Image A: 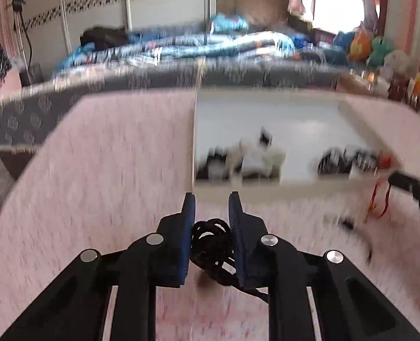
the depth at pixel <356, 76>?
59.6 cm

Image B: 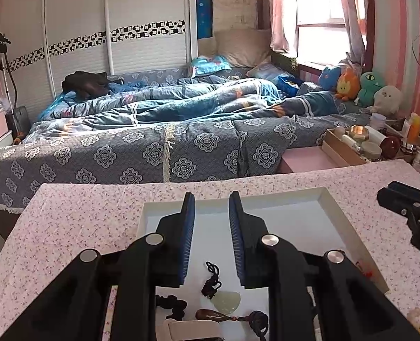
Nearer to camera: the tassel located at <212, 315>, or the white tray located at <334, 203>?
the tassel

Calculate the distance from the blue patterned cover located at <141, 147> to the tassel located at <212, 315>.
56.9 cm

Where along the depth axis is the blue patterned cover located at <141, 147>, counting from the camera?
67.6 cm

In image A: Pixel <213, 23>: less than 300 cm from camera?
yes

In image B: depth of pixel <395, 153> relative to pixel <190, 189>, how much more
6.9 cm

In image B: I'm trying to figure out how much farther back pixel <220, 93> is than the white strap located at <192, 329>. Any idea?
109.5 cm

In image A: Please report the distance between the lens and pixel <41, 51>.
205.6 cm

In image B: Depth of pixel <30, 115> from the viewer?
233.4 cm

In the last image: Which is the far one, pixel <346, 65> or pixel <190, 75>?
pixel <190, 75>

